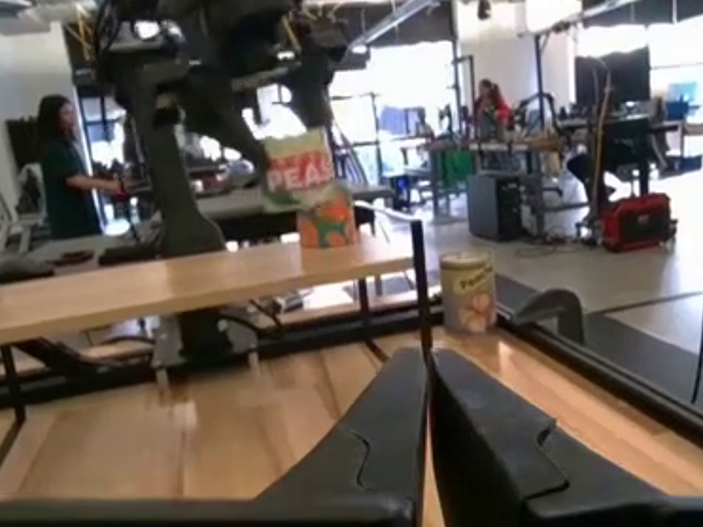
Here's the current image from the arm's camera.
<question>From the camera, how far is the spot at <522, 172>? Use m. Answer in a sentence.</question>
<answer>It's 5.05 m away.</answer>
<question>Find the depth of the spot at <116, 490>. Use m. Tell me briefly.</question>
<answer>Roughly 0.51 m.</answer>
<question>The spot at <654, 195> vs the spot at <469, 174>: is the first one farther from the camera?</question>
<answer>nope</answer>
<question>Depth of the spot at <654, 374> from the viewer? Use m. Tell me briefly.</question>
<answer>Looks like 2.50 m.</answer>
